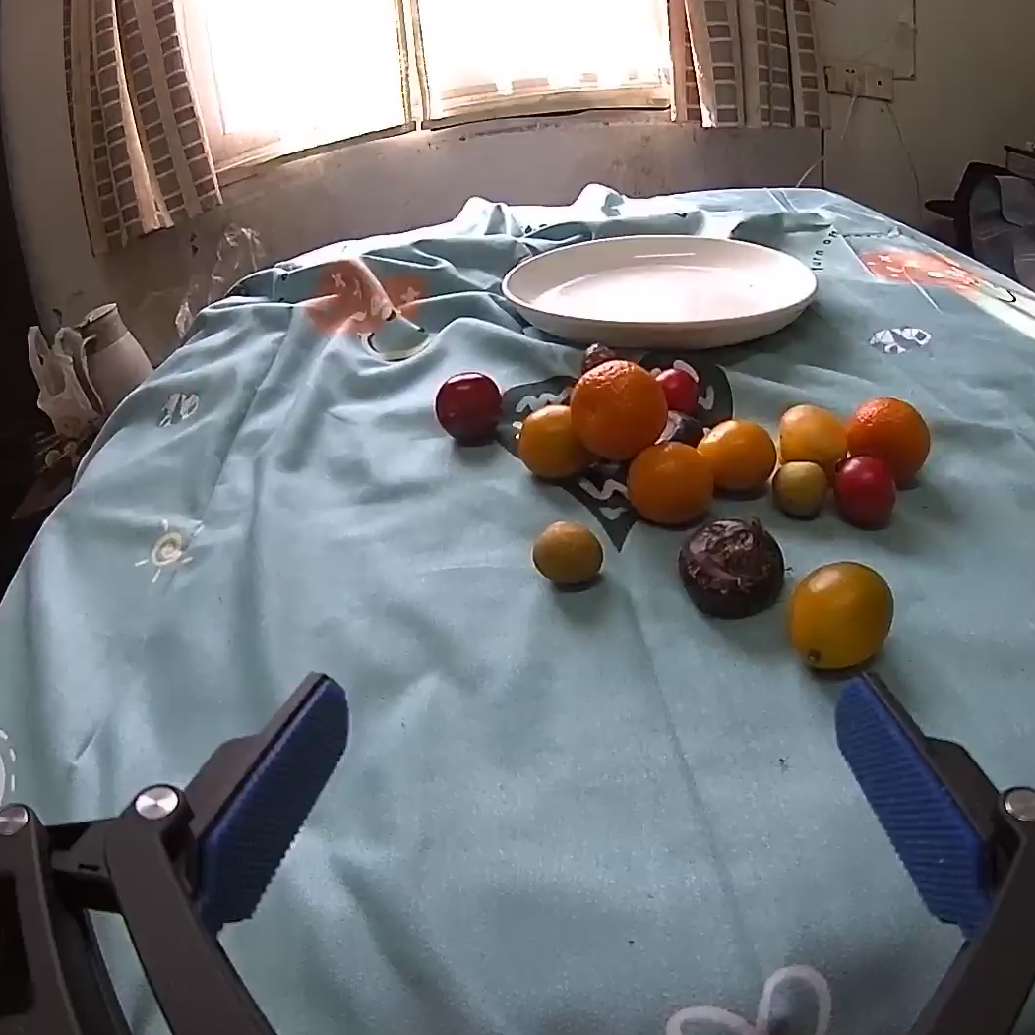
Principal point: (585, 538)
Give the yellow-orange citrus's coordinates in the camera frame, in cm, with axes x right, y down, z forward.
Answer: (8.6, 3.8, 19.2)
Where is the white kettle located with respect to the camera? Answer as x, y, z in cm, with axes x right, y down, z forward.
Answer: (-84.6, -28.2, 78.8)
